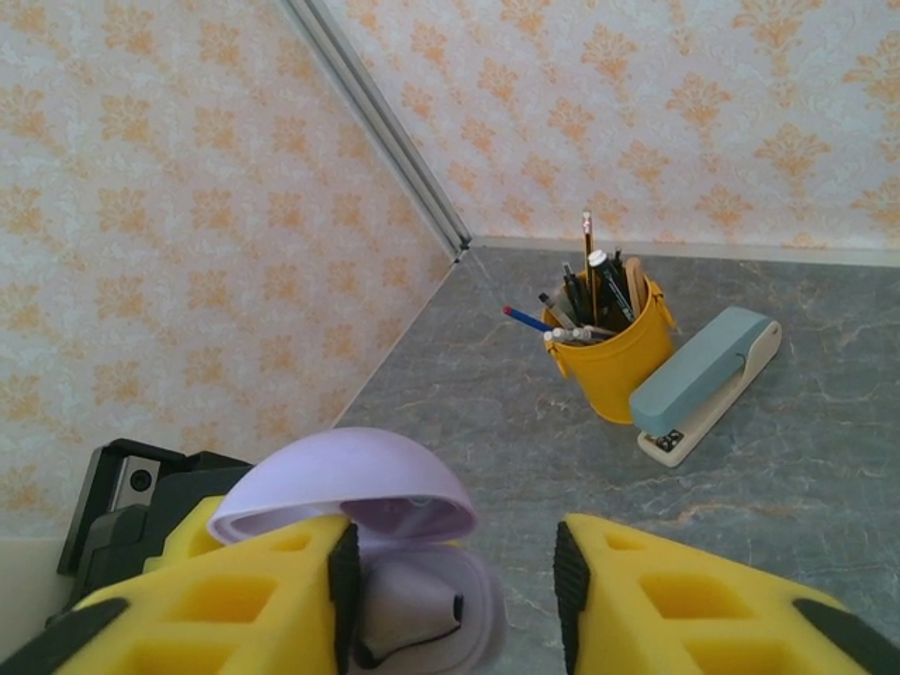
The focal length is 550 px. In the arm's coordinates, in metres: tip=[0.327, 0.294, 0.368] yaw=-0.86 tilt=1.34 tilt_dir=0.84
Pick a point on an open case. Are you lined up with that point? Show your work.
Open case: pixel (422, 606)
Spot straight below the gripper: (457, 539)
Error right in the image: about -0.006 m
Error up in the image: about -0.011 m
Image right, in the arm's axes = (cos(yaw), sin(yaw)) = (cos(-0.86), sin(-0.86)) = (0.652, -0.758)
Image up, in the arm's axes = (-sin(yaw), cos(yaw)) = (0.758, 0.652)
Move = error right * image right + error up * image up = -0.006 * (0.652, -0.758) + (-0.011) * (0.758, 0.652) = (-0.012, -0.003) m
New position = tip + move = (0.327, 0.294) + (-0.012, -0.003) = (0.315, 0.291) m
Length of the move = sqrt((-0.012)^2 + (-0.003)^2) = 0.012 m
Lined up (within 0.02 m)? 0.012 < 0.02, so yes
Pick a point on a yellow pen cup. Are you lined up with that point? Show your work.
Yellow pen cup: pixel (606, 350)
Spot straight below the gripper: (457, 539)
Error right in the image: about 0.001 m
Error up in the image: about 0.271 m
Image right, in the arm's axes = (cos(yaw), sin(yaw)) = (cos(-0.86), sin(-0.86)) = (0.652, -0.758)
Image up, in the arm's axes = (-sin(yaw), cos(yaw)) = (0.758, 0.652)
Move = error right * image right + error up * image up = 0.001 * (0.652, -0.758) + 0.271 * (0.758, 0.652) = (0.206, 0.176) m
New position = tip + move = (0.327, 0.294) + (0.206, 0.176) = (0.533, 0.470) m
Length of the move = sqrt(0.206^2 + 0.176^2) = 0.271 m
Lined up (within 0.02 m)? 0.271 >= 0.02, so no
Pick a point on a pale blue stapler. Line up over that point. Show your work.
Pale blue stapler: pixel (705, 376)
Spot straight below the gripper: (457, 539)
Error right in the image: about 0.062 m
Error up in the image: about 0.258 m
Image right, in the arm's axes = (cos(yaw), sin(yaw)) = (cos(-0.86), sin(-0.86)) = (0.652, -0.758)
Image up, in the arm's axes = (-sin(yaw), cos(yaw)) = (0.758, 0.652)
Move = error right * image right + error up * image up = 0.062 * (0.652, -0.758) + 0.258 * (0.758, 0.652) = (0.236, 0.121) m
New position = tip + move = (0.327, 0.294) + (0.236, 0.121) = (0.563, 0.415) m
Length of the move = sqrt(0.236^2 + 0.121^2) = 0.265 m
Lined up already (within 0.02 m)? 0.265 >= 0.02, so no
